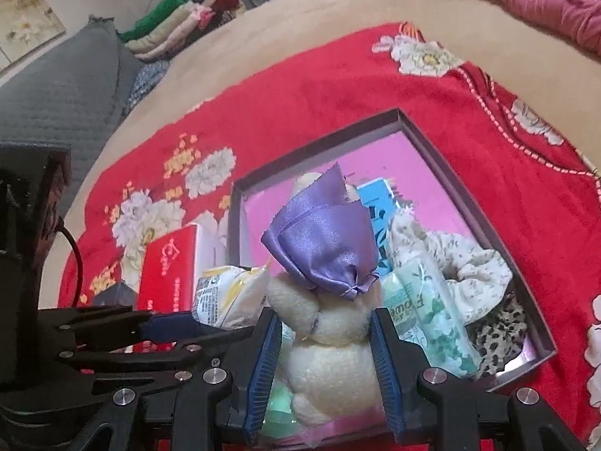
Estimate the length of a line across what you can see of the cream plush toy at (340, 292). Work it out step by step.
Real size ≈ 4.3 cm
Edges: (272, 307), (380, 284)
Size in pixels = √((380 − 272)² + (307 − 284)²) = 110 px
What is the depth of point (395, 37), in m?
0.50
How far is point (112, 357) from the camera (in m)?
0.10
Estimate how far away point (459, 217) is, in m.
0.26
